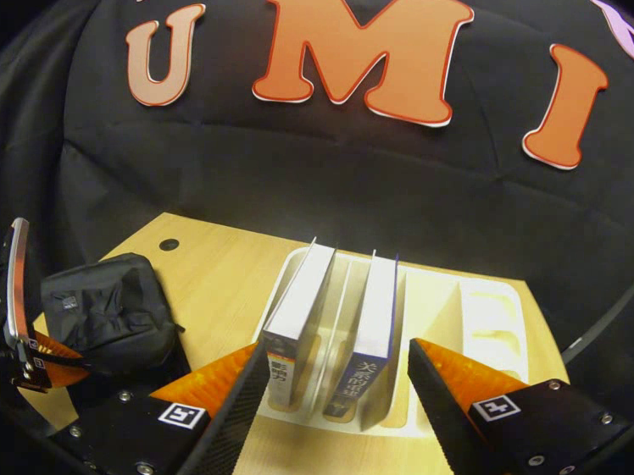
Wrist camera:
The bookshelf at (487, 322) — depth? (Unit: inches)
12.6 in
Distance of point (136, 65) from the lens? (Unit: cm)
41.7 cm
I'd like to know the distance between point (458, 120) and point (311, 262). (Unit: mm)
371 mm
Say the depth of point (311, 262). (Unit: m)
0.288 m
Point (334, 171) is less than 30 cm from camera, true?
nope
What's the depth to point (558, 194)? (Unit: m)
0.403 m
